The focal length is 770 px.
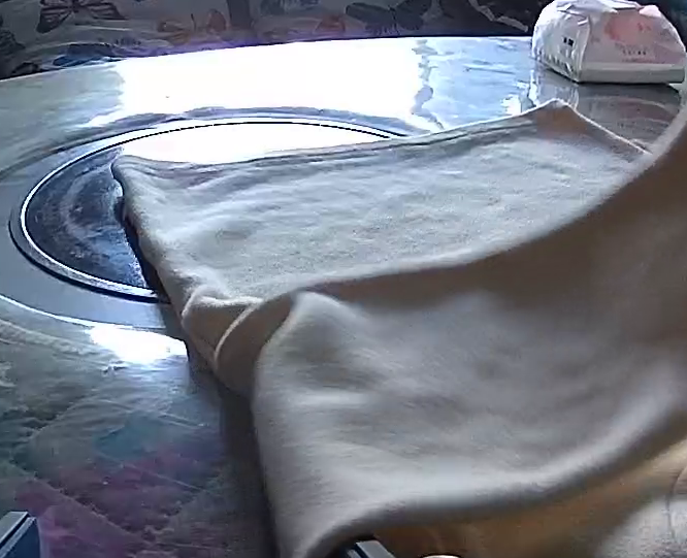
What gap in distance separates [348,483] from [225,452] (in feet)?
0.20

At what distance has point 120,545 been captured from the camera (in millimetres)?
171

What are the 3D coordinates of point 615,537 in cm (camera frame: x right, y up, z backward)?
(6.0, -5.3, -15.0)

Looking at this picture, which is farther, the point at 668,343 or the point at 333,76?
the point at 333,76

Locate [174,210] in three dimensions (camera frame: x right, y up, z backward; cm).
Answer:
(-7.7, 3.2, -34.6)

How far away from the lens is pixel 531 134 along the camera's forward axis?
1.480ft

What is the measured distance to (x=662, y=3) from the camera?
2478mm

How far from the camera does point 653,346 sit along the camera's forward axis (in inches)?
7.93

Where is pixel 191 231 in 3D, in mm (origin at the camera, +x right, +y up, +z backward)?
(-64, 20, -318)

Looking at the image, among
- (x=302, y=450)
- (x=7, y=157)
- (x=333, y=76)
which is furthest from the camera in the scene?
(x=333, y=76)

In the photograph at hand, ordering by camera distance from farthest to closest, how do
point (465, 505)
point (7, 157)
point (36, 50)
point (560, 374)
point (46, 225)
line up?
1. point (36, 50)
2. point (7, 157)
3. point (46, 225)
4. point (560, 374)
5. point (465, 505)

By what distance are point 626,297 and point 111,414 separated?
154 millimetres

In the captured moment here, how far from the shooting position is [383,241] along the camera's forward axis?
12.86 inches

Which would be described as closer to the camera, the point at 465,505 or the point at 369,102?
the point at 465,505

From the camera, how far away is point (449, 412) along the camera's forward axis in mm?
183

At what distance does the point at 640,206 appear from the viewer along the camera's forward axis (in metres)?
0.22

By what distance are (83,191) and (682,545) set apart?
331mm

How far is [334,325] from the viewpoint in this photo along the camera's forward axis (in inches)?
8.01

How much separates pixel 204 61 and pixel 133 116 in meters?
0.17

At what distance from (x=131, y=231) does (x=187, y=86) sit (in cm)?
26.5

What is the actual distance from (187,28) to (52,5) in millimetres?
341

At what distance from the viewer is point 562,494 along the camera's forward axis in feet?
0.52

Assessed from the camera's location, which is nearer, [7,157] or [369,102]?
[7,157]
